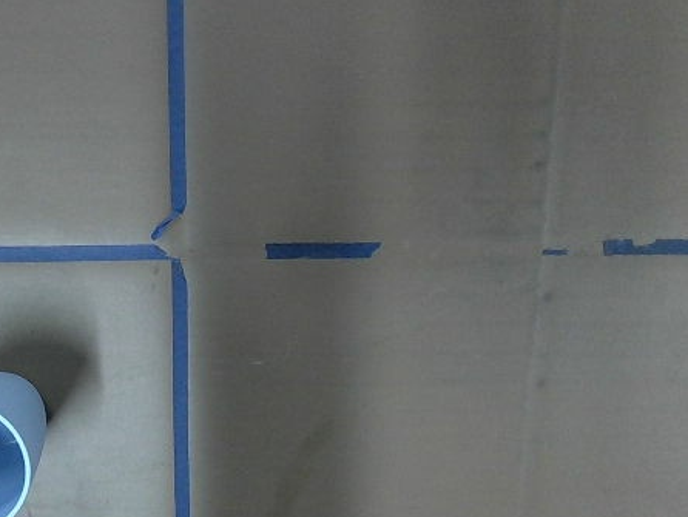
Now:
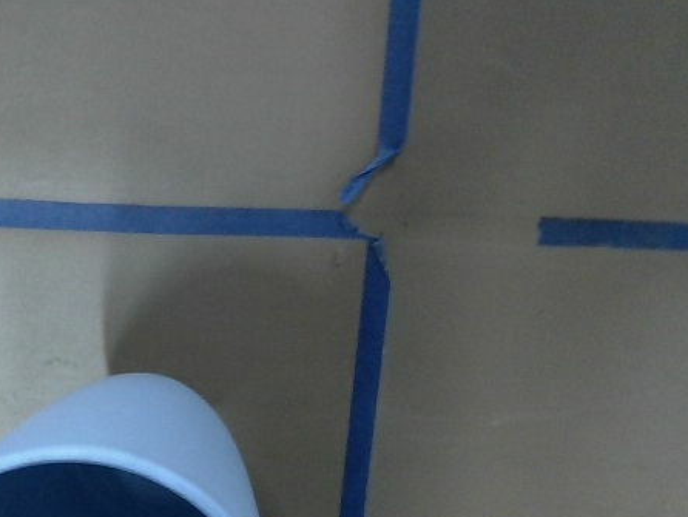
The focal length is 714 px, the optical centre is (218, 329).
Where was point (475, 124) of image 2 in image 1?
[223, 194]
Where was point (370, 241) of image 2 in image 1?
[173, 260]
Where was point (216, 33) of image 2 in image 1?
[78, 152]
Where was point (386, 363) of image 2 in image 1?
[190, 330]
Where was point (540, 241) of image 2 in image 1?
[268, 256]
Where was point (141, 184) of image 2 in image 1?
[42, 234]
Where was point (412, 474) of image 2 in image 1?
[213, 396]
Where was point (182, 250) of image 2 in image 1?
[68, 270]
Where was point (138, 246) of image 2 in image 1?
[42, 269]
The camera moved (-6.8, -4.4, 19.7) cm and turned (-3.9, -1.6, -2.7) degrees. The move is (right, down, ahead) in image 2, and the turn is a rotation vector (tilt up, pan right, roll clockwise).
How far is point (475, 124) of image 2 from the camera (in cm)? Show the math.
Same point in image 1: (223, 194)
Lens distortion: small
Without the rotation = (223, 194) rotated by (3.9, 1.6, 2.7) degrees = (251, 144)
Shift in x = 251 - 475 = -224 px
Pixels from centre = 251 - 218 = 33 px
Depth = (focal length * move right - pixels from centre * move ahead) / shift = (714 * (-6.8) - 33 * 19.7) / (-224) = (-4855.2 - 650.1) / (-224) = -5505.3 / (-224) = 24.6 cm
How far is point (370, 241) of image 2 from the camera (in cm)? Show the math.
Same point in image 1: (173, 260)
Lens distortion: small
Without the rotation = (173, 260) rotated by (3.9, 1.6, 2.7) degrees = (197, 209)
Shift in x = 197 - 370 = -173 px
Pixels from centre = 197 - 218 = -21 px
Depth = (focal length * move right - pixels from centre * move ahead) / shift = (714 * (-6.8) - (-21) * 19.7) / (-173) = (-4855.2 - (-413.7)) / (-173) = -4441.5 / (-173) = 25.7 cm
